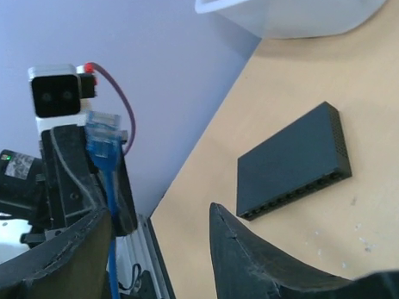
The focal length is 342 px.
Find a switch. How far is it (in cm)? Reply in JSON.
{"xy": [295, 167], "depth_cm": 40.7}
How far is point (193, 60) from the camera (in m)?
0.72
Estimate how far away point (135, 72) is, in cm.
70.3
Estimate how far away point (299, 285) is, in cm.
6.3
